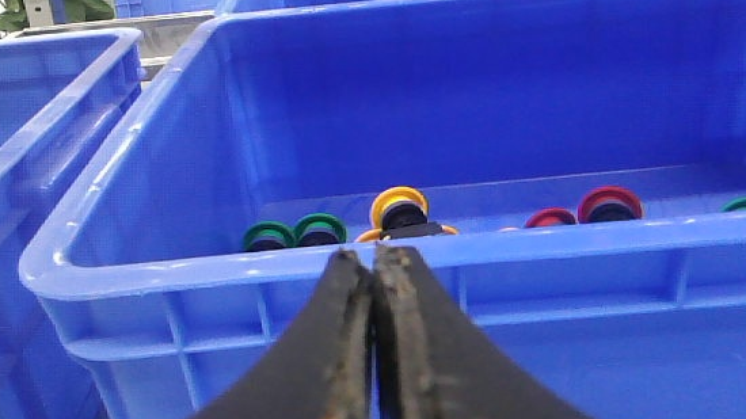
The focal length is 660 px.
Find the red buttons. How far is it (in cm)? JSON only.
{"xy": [589, 210], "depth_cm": 42.5}
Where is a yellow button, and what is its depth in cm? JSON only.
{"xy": [399, 208], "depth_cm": 42.5}
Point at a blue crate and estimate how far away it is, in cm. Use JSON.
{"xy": [140, 269], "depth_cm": 21.4}
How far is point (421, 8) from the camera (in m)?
0.48
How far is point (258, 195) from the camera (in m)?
0.54
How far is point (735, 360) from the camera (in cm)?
23.0
